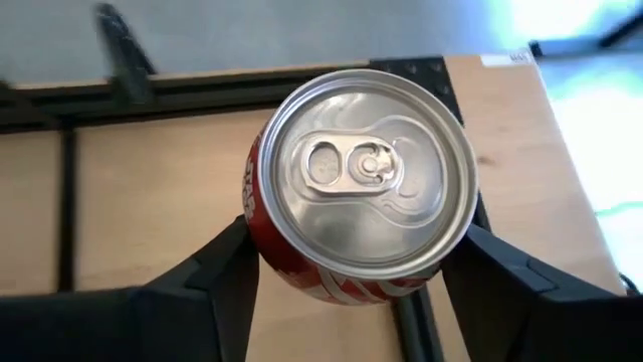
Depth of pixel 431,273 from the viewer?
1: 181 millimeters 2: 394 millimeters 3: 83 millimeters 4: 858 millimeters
3
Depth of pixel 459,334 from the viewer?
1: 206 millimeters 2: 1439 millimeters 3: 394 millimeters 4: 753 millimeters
1
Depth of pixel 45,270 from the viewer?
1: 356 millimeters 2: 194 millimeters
2
